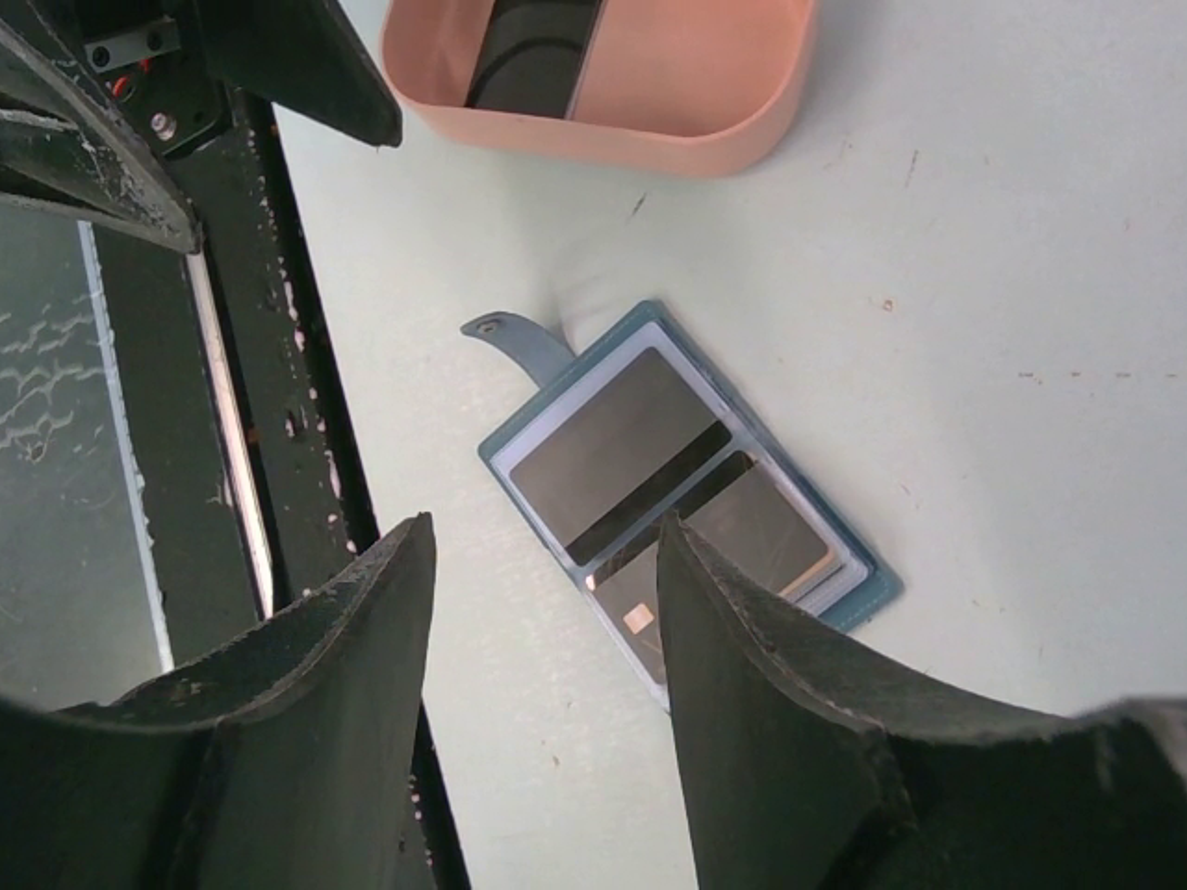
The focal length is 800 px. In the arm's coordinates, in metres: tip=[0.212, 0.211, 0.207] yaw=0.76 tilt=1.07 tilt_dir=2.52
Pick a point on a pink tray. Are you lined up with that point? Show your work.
Pink tray: pixel (694, 63)
Where the gripper would land, going straight down: (699, 549)
Error right in the picture ~ 0.005 m
Error up in the picture ~ 0.214 m
Picture right, in the arm's axes = (cos(yaw), sin(yaw)) = (cos(0.76), sin(0.76)) = (0.725, 0.689)
Picture up, in the arm's axes = (-sin(yaw), cos(yaw)) = (-0.689, 0.725)
Move = error right * picture right + error up * picture up = 0.005 * (0.725, 0.689) + 0.214 * (-0.689, 0.725) = (-0.144, 0.159) m
New position = tip + move = (0.212, 0.211) + (-0.144, 0.159) = (0.068, 0.370) m
Distance to move = sqrt((-0.144)**2 + 0.159**2) = 0.215 m
Lined up (within 0.02 m)? 0.215 >= 0.02, so no
